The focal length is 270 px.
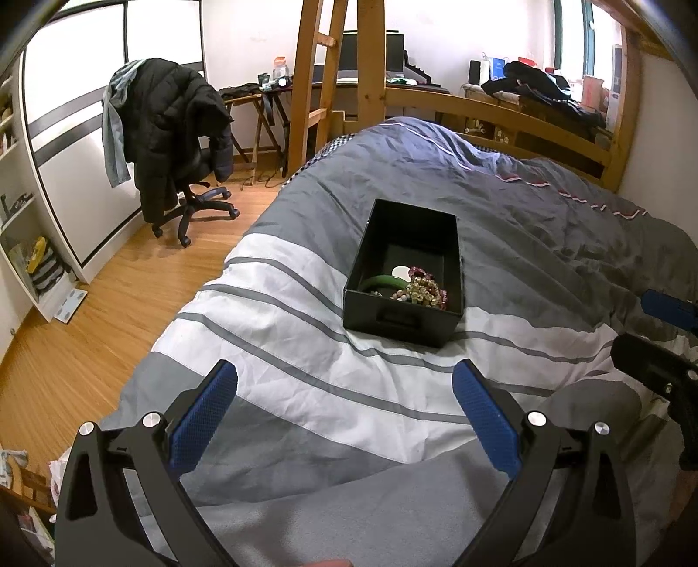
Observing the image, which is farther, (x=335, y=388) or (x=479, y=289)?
(x=479, y=289)

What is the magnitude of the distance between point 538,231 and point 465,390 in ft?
1.566

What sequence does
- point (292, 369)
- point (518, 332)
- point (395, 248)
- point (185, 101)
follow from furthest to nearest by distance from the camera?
point (185, 101) → point (395, 248) → point (518, 332) → point (292, 369)

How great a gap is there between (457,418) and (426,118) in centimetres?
206.2

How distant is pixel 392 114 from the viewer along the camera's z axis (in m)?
1.773

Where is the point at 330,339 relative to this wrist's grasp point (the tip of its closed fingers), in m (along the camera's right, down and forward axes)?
(-0.016, 0.014, 0.128)

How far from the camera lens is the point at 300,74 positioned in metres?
0.512

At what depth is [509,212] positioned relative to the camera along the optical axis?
0.445m

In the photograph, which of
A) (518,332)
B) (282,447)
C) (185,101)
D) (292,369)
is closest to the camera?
(282,447)

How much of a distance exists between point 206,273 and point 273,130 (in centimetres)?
145.7

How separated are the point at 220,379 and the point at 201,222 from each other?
5.591ft

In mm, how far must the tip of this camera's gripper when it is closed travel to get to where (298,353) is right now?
119

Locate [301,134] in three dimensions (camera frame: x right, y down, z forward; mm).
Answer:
(-123, -424, 637)

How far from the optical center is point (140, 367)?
0.612ft

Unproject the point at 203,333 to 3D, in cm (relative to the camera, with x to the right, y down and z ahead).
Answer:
(-12.8, 3.9, 21.6)

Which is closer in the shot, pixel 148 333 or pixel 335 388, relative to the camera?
pixel 335 388

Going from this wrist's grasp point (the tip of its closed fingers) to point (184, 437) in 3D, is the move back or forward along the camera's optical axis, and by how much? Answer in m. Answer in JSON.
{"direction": "back", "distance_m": 0.066}

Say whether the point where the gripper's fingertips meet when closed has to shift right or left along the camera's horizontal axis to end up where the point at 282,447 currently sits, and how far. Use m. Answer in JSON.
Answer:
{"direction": "left", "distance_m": 0.050}

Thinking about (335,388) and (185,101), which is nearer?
(335,388)

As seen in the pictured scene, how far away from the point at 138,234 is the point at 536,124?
2.326 metres

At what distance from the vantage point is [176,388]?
0.566 feet

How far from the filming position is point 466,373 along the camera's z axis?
0.098 m

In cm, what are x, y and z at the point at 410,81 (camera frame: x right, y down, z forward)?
(41.0, -134.0, 131.4)

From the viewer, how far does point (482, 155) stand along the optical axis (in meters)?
0.646

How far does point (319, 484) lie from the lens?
17.4 cm

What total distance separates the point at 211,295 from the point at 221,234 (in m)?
1.286

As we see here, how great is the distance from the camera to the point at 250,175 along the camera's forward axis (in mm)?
1974
